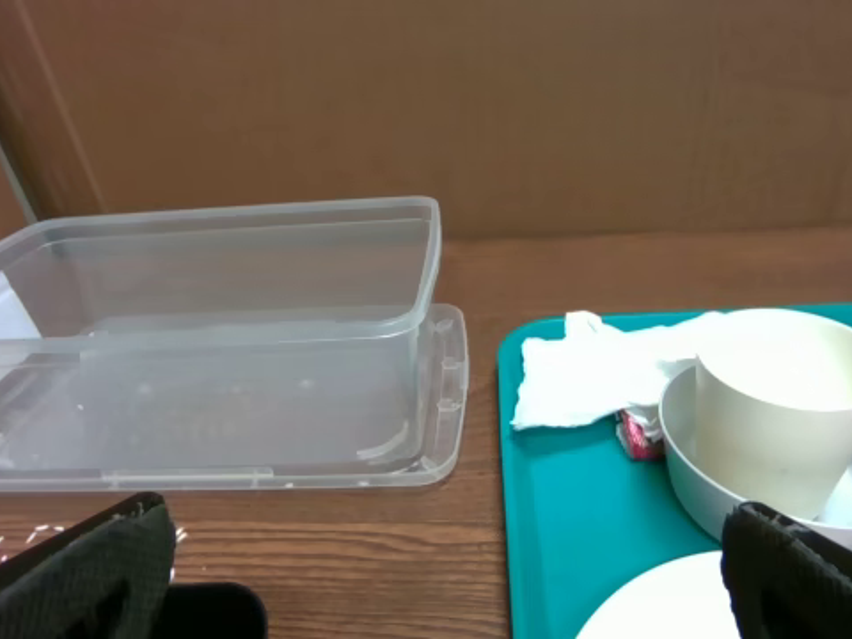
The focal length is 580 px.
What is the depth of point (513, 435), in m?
0.336
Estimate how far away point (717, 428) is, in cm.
24.9
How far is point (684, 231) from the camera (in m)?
0.592
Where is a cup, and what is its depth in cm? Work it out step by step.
Pixel: (797, 375)
Endpoints: (733, 492), (821, 315)
Span in the image = √((821 - 733)² + (492 - 315)²) = 198 px
True span ≈ 9.0 cm
Distance from the camera = focal length · true span / span in the image = 580 · 9.0 / 198 = 26.4 cm
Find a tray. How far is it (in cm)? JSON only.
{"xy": [597, 520], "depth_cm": 29.0}
